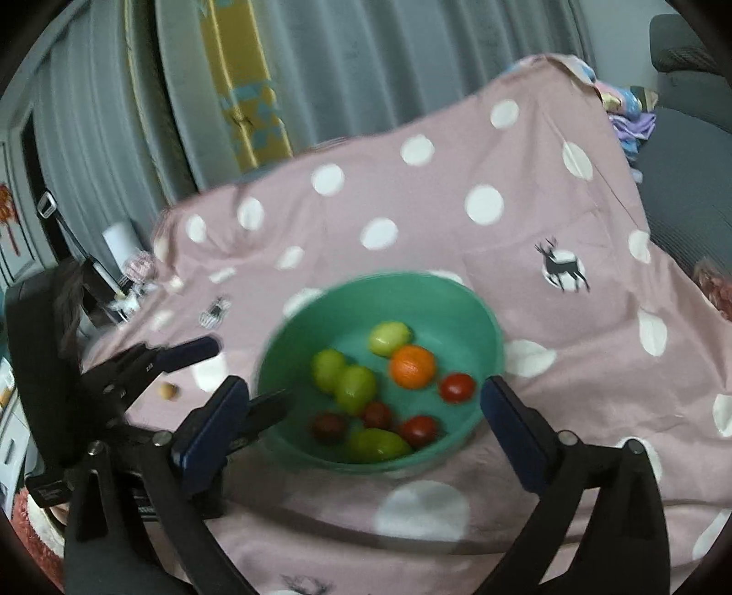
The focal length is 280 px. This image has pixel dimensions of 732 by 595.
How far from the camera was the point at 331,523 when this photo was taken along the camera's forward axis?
163 mm

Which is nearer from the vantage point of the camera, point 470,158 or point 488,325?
point 488,325

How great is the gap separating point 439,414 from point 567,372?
0.442 ft

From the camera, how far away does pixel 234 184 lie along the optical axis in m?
0.587

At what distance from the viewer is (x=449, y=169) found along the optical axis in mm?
466

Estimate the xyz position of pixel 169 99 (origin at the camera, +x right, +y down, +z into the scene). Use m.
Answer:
(-0.806, -0.814, 0.701)

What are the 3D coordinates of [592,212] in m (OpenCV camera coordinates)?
(0.342, -0.131, 0.308)

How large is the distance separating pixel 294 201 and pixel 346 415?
482mm

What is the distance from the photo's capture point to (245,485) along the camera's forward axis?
0.194m

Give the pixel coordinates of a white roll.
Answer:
(119, 243)

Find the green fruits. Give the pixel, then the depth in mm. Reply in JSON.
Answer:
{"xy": [388, 338], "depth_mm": 287}

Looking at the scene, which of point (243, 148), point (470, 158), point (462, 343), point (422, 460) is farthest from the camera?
point (243, 148)

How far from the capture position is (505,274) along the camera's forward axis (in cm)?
36.9

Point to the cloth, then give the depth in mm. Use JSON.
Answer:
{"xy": [503, 192], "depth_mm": 409}

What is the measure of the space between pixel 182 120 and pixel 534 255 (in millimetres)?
1223

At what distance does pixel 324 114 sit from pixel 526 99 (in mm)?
713

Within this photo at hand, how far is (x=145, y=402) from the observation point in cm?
31.1

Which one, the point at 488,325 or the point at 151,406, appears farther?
the point at 151,406

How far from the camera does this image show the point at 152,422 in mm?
280

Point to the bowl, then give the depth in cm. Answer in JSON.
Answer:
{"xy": [297, 334], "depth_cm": 27.7}

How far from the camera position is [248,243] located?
0.620m
